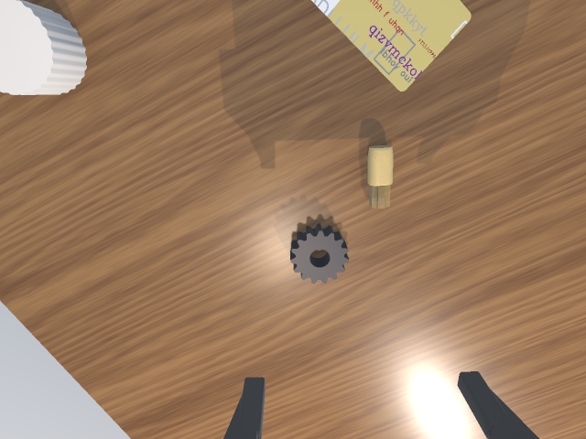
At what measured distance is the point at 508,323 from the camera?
0.267 meters

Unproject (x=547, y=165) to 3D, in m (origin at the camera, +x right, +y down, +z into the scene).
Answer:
(0.164, -0.035, 0.225)

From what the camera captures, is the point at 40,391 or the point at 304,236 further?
the point at 40,391

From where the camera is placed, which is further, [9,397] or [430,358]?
[9,397]

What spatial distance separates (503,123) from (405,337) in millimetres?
167

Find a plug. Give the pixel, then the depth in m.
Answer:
(380, 175), 0.214 m

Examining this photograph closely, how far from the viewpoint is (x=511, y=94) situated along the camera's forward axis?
0.688 feet

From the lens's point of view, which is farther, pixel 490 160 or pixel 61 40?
pixel 490 160

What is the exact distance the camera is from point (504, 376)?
28.5cm

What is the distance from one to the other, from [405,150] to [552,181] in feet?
0.333

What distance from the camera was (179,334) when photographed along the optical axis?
266mm

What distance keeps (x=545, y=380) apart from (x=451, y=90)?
0.252m

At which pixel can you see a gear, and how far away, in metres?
(321, 263), 0.237 metres

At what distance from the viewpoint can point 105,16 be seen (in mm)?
193

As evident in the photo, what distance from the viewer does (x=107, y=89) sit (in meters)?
0.205

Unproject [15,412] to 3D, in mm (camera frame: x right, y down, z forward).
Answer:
(-351, 244, 440)

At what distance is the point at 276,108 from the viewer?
210 millimetres

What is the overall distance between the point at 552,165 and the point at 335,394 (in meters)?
0.233

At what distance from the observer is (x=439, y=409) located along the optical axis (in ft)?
0.972

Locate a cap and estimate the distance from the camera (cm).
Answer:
(37, 50), 17.0 cm
